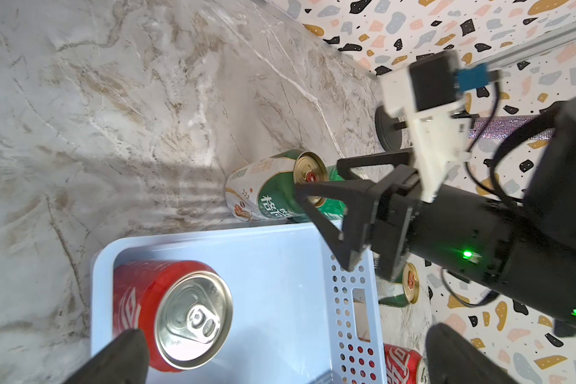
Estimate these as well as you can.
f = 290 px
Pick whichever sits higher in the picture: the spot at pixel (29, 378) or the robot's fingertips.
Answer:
The robot's fingertips
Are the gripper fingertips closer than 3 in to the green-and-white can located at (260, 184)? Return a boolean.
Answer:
False
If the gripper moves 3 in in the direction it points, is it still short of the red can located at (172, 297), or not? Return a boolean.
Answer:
False
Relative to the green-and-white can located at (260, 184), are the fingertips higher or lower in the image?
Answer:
Lower
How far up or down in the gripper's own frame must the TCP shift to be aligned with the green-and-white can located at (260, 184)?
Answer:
2.0 in down
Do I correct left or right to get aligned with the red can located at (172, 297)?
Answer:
Left
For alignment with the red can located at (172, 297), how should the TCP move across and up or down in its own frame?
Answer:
2.7 in left; 2.1 in down
